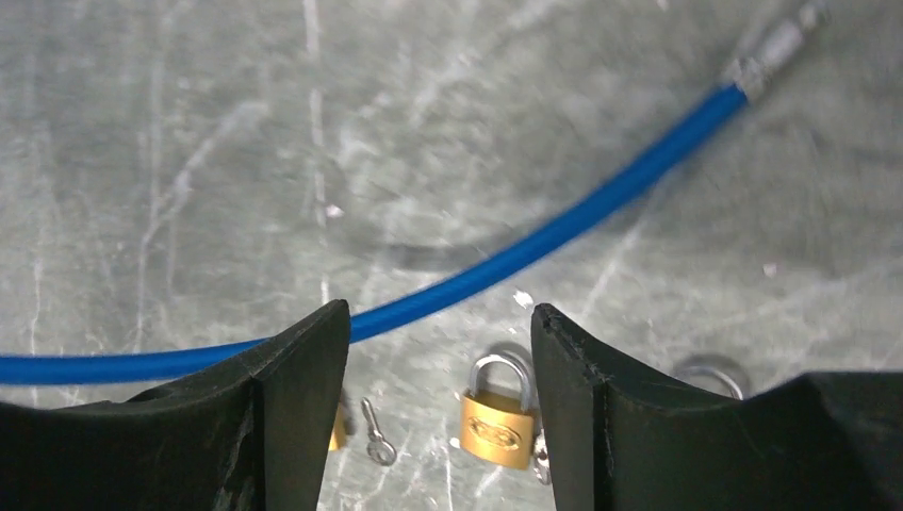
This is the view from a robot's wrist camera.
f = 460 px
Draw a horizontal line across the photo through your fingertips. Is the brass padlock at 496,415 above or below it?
The brass padlock at 496,415 appears below the fingertips in the photo.
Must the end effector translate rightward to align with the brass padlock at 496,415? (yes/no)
yes
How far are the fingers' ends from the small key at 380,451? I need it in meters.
Distance is 0.168 meters.
